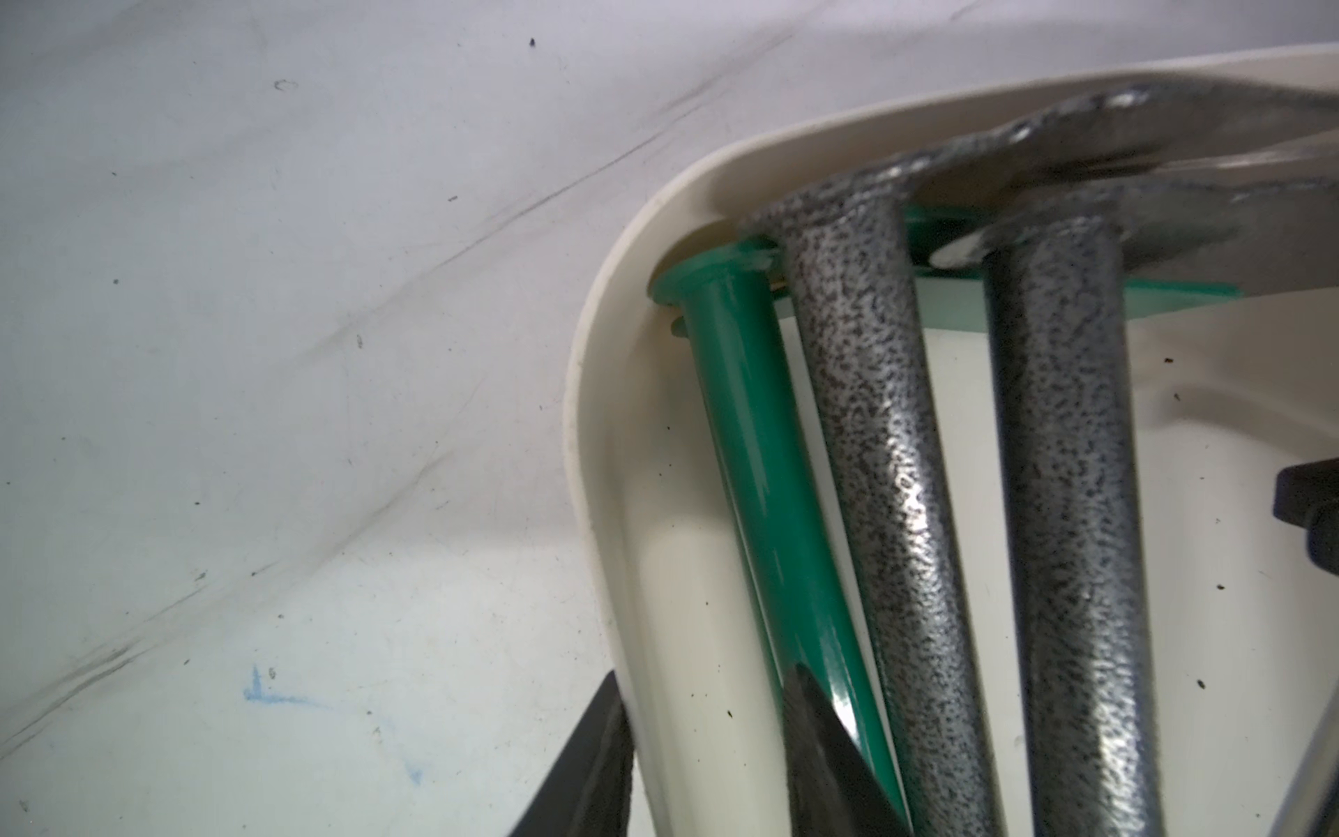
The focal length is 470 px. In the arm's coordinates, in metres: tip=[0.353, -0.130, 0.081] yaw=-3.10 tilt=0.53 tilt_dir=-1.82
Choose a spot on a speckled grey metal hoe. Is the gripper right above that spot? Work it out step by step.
Speckled grey metal hoe: pixel (1151, 123)
Spot straight below the gripper: (657, 584)
Offset right in the picture ≈ 0.067 m
Offset up in the picture ≈ 0.093 m
Picture right, in the arm's axes = (cos(yaw), sin(yaw)) = (cos(-3.10), sin(-3.10)) = (-0.999, -0.042)
Picture up, in the arm's axes = (-sin(yaw), cos(yaw)) = (0.042, -0.999)
Move = offset right · picture right + offset up · picture up = 0.067 · (-0.999, -0.042) + 0.093 · (0.042, -0.999) = (-0.063, -0.096) m
New position = tip + move = (0.353, -0.130) + (-0.063, -0.096) = (0.290, -0.226) m
Distance to move = √((-0.063)² + (-0.096)²) = 0.115 m
Lined up (within 0.02 m)? 0.115 ≥ 0.02, so no
